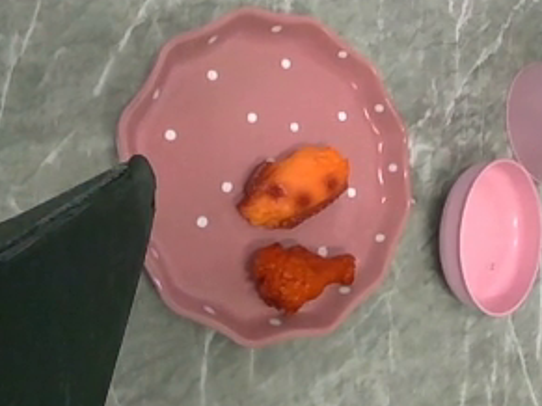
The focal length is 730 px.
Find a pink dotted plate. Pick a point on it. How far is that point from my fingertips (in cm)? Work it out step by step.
Where the fingertips would meet: pixel (352, 182), depth ~ 14.9 cm
Pink dotted plate: pixel (254, 86), depth ~ 44.4 cm
Ahead = object depth - fingertip depth = 44.4 - 14.9 = 29.5 cm
Right of the fingertips ~ -7.1 cm
Down from the fingertips ~ -2.3 cm
Total distance = sqrt(ahead**2 + right**2 + down**2) = sqrt(29.5**2 + (-7.1)**2 + (-2.3)**2) = 30.4 cm
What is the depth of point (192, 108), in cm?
41.6
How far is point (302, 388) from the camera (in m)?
0.442
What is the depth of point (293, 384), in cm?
43.8
